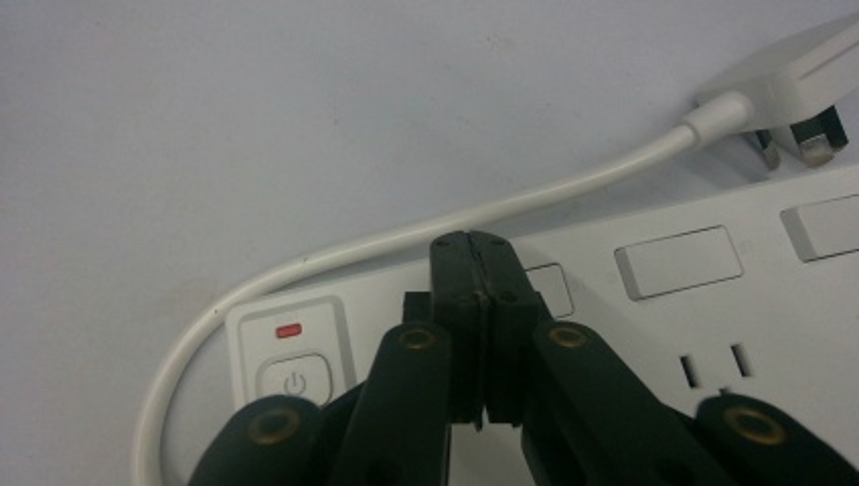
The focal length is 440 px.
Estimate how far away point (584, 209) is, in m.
0.144
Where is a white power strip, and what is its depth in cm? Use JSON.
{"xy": [712, 282], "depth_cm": 11.1}
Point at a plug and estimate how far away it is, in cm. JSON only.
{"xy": [797, 75], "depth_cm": 11.1}
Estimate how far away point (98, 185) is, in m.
0.164
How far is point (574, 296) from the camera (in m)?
0.113
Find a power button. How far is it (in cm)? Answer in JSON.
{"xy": [296, 377], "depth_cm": 11.3}
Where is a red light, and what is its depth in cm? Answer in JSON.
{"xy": [290, 329], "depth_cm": 11.7}
